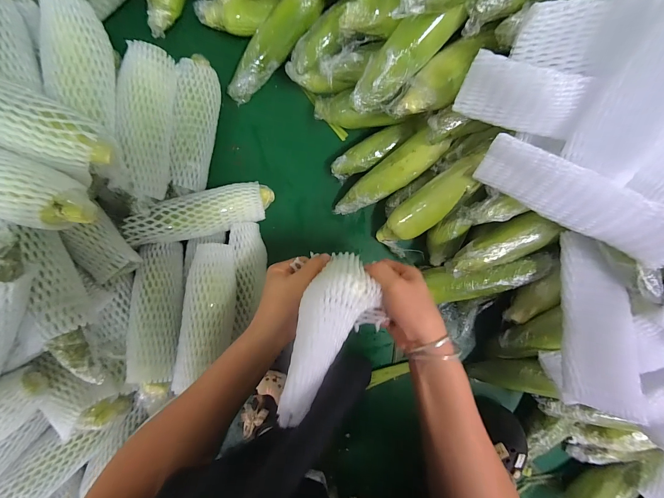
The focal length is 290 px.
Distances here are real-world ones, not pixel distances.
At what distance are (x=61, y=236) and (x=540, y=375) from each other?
673mm

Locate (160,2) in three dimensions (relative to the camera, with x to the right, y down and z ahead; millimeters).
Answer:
(-278, -400, 471)

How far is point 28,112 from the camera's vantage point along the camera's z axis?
0.949 feet

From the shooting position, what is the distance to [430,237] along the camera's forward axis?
1.570 ft

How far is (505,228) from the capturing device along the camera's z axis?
0.42 metres

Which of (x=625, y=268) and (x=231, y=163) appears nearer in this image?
(x=625, y=268)

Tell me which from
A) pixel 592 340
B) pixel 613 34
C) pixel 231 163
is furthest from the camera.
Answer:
pixel 231 163

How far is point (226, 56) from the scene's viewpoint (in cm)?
51.7

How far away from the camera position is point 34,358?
378 mm

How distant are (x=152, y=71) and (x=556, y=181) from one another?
52.9 centimetres

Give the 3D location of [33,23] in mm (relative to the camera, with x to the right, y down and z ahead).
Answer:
(-364, -275, 353)

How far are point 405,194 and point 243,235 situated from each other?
27.0 centimetres

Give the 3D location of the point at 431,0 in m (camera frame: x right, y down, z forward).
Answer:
(0.094, -0.235, 0.274)

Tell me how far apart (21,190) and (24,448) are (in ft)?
1.20

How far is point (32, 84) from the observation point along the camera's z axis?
34.4cm

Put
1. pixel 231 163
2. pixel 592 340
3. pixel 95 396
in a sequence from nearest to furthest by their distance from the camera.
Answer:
pixel 592 340 < pixel 95 396 < pixel 231 163

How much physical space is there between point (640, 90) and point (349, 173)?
0.33m

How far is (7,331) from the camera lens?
11.43 inches

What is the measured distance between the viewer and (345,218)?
518 mm

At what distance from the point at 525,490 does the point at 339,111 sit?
0.72 metres

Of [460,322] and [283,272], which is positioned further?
[460,322]

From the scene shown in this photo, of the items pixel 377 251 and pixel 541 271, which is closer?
pixel 541 271

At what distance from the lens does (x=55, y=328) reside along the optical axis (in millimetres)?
315
